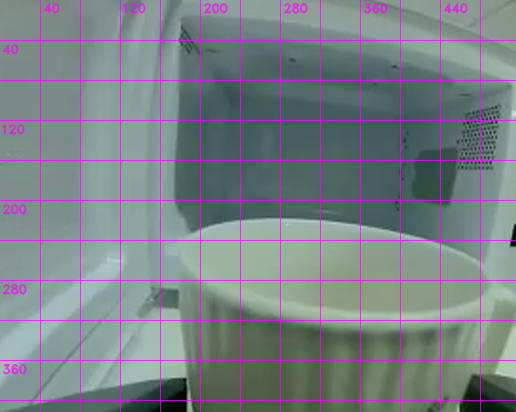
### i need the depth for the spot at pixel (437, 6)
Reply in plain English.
From the viewpoint of this photo, the spot at pixel (437, 6) is 94.6 in away.

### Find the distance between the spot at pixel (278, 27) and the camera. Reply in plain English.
The range from the camera to the spot at pixel (278, 27) is 7.9 in.

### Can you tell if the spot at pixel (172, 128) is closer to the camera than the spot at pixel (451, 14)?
Yes.

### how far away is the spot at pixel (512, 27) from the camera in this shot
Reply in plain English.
From the viewpoint of this photo, the spot at pixel (512, 27) is 84.1 in away.

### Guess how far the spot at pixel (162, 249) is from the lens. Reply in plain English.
In this image, the depth of the spot at pixel (162, 249) is roughly 8.7 in.

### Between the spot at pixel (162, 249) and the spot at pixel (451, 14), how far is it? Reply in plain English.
The segment joining the spot at pixel (451, 14) and the spot at pixel (162, 249) has a length of 150.3 in.

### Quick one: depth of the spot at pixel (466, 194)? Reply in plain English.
From the lens, the spot at pixel (466, 194) is about 9.4 in away.

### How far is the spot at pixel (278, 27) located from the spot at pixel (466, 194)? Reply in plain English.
The segment joining the spot at pixel (278, 27) and the spot at pixel (466, 194) has a length of 9.2 in.

